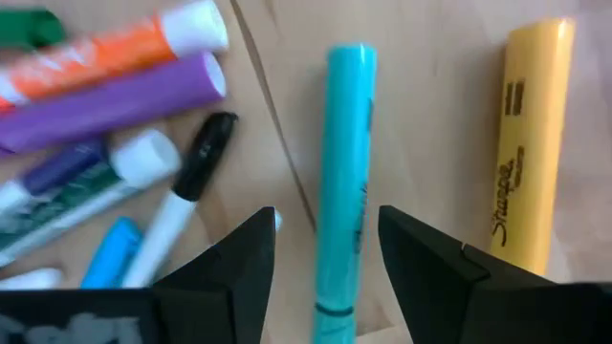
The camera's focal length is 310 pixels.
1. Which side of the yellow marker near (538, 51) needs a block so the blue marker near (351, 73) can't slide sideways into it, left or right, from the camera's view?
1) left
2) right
1)
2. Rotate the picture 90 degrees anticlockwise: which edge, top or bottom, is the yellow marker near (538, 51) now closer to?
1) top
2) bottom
1)
